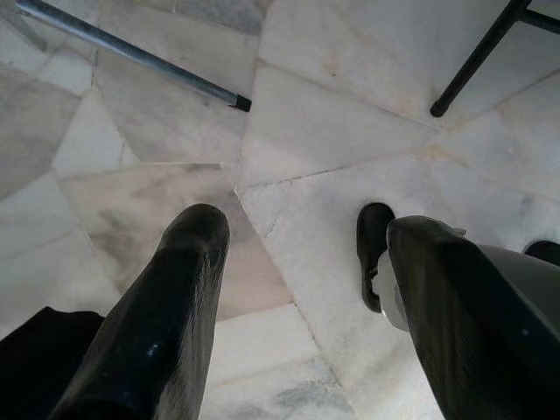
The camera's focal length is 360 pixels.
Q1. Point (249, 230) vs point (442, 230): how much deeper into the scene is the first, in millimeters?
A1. 580 mm.

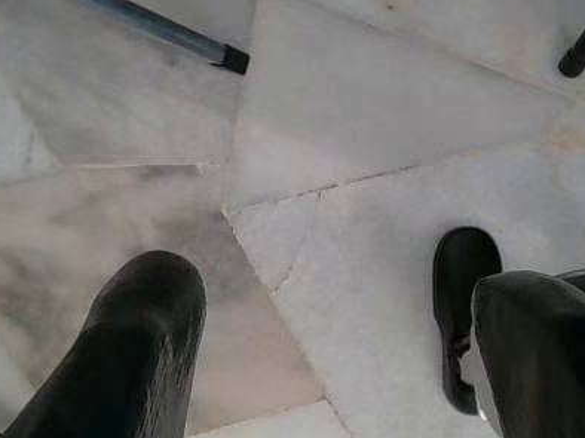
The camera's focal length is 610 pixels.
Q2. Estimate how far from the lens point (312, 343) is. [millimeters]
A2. 649 mm.

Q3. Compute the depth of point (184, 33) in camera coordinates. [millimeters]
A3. 592 mm.

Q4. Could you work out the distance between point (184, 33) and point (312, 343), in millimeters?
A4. 340 mm.

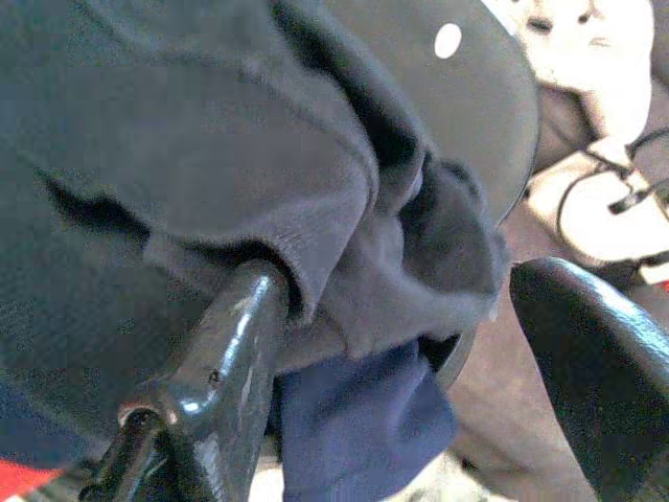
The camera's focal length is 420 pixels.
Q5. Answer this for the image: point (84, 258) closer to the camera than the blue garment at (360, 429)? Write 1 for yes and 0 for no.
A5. 1

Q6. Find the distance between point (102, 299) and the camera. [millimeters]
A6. 108 mm.

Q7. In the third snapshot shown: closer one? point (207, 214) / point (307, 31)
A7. Point (207, 214).

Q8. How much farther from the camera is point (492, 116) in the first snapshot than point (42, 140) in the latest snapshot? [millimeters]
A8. 485 mm.

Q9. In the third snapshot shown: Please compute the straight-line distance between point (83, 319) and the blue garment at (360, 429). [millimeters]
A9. 112 mm.

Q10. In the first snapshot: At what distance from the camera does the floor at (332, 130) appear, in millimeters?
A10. 636 mm.

